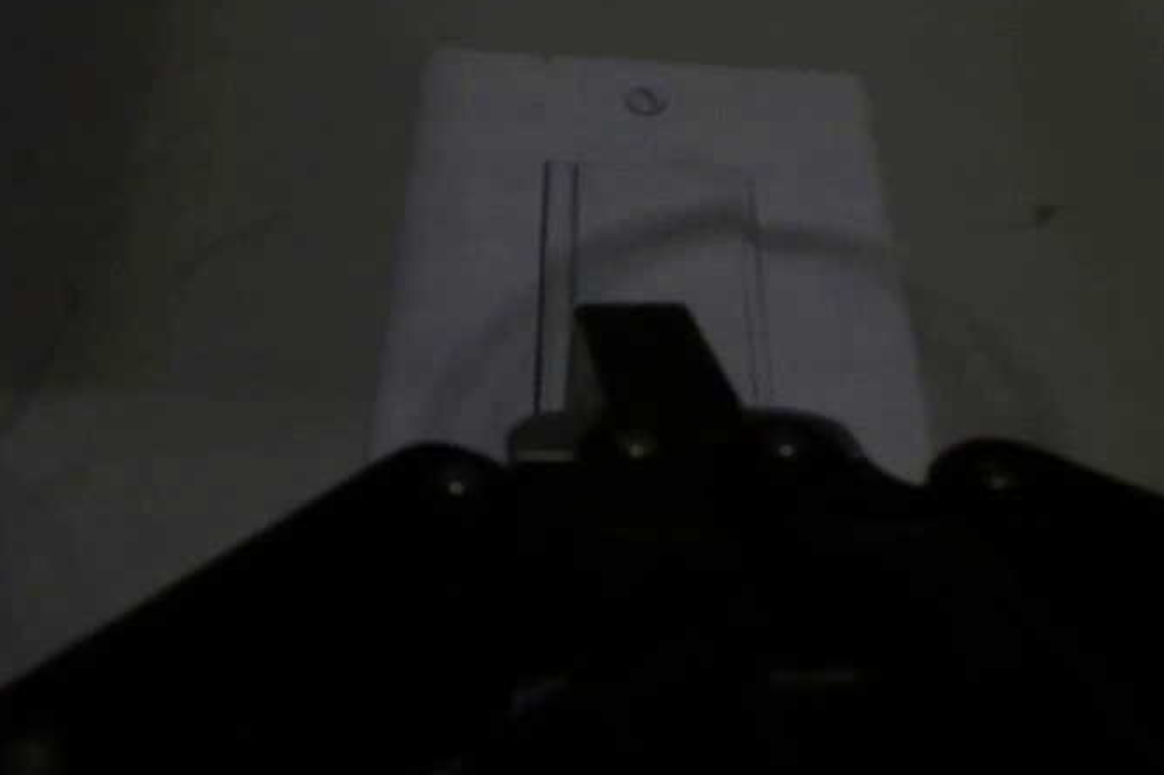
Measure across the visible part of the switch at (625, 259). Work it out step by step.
True size ~ 8.2 cm
Edge pixels: (400, 250), (901, 271)
Size in the image = sqrt((901 - 400)**2 + (271 - 250)**2) = 501 px
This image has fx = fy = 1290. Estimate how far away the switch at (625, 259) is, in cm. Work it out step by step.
Depth = focal length * true size / size in the image = 1290 * 8.2 / 501 = 21.1 cm
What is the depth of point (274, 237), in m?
0.210
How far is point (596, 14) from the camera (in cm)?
25.0
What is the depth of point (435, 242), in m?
0.210
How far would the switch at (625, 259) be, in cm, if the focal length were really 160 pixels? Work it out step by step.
Depth = focal length * true size / size in the image = 160 * 8.2 / 501 = 2.6 cm
